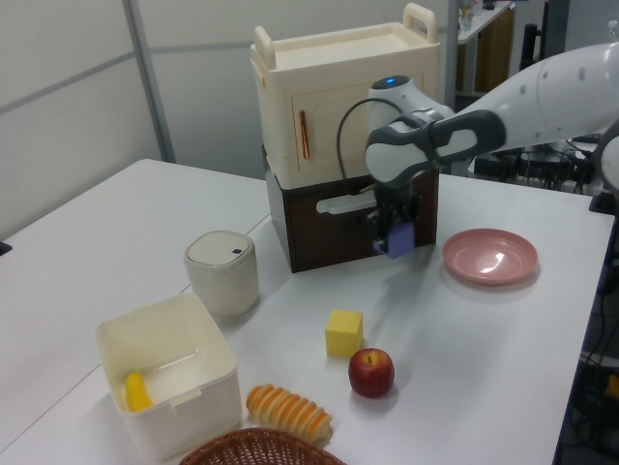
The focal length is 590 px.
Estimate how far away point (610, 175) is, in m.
0.652
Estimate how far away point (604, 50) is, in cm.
69.4
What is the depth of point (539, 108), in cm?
75.3
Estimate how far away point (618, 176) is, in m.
0.642
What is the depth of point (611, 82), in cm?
68.0
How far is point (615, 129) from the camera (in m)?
0.643
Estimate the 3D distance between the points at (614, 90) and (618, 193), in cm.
12.1
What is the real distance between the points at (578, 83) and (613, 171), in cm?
12.7
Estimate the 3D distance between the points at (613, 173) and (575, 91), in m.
0.123
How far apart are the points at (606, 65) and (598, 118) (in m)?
0.064
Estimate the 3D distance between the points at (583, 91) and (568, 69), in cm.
3.7
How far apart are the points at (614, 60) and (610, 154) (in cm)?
12.1
